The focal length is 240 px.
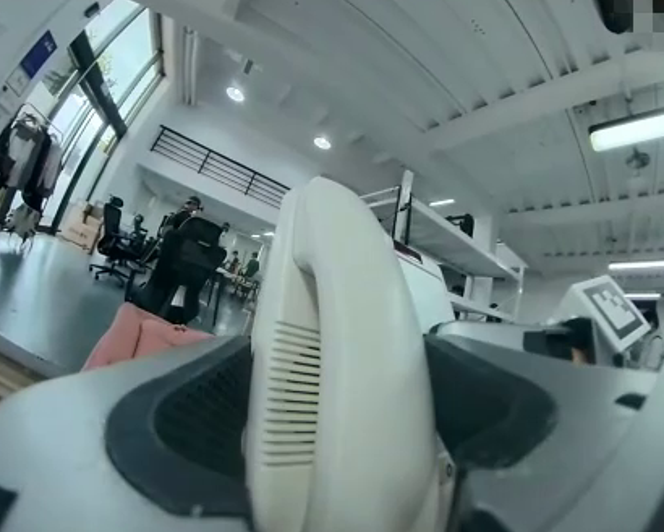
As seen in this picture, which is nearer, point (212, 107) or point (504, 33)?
point (504, 33)

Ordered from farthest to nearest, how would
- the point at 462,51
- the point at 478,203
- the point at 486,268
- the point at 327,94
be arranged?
the point at 478,203, the point at 486,268, the point at 327,94, the point at 462,51

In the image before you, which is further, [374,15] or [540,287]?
[540,287]

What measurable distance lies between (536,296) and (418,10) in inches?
223.92

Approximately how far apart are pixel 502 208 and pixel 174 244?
147.54 inches

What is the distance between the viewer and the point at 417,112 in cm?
178.5

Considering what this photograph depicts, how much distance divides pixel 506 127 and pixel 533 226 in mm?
1948

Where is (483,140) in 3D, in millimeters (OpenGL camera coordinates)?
(1424, 1108, -1829)

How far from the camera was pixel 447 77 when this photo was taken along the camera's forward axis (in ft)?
4.31

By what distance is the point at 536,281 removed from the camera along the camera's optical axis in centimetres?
444.0

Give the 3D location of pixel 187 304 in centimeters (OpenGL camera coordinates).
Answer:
(-107.6, -31.8, -170.4)

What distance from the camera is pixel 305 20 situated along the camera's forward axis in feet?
3.76

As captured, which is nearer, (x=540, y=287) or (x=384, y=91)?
(x=384, y=91)

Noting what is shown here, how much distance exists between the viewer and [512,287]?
4.89 metres

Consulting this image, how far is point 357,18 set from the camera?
1060 mm

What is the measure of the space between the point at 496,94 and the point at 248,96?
642.0 cm

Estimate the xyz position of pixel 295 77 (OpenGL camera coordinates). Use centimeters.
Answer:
(-28.8, 141.5, -147.8)

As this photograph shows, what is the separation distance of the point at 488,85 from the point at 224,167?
269.02 inches

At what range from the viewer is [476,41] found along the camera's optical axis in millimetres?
959

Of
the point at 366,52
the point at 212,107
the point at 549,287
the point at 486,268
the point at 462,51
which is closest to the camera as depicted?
the point at 462,51

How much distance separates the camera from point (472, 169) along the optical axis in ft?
7.59

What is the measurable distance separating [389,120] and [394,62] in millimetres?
507

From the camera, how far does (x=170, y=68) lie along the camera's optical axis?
401.0cm
